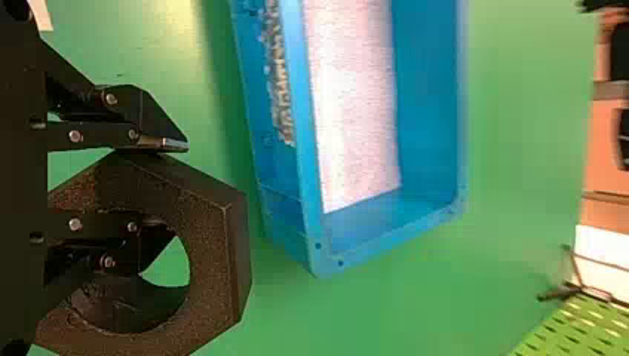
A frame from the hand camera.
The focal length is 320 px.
Query: So is pixel (352, 61) further from the camera than 80 centimeters, would you say? Format: JSON
Result: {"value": false}
Query: So is pixel (512, 292) further from the camera than 200 centimeters, would you say? Format: JSON
Result: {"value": false}
Query: So is pixel (592, 77) further from the camera than 200 centimeters, would you say? Format: JSON
Result: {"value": false}
Query: So is pixel (571, 307) further from the camera than 200 centimeters, would you say? Format: JSON
Result: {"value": false}
Query: So is pixel (542, 252) further from the camera than 200 centimeters, would you say? Format: JSON
Result: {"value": false}
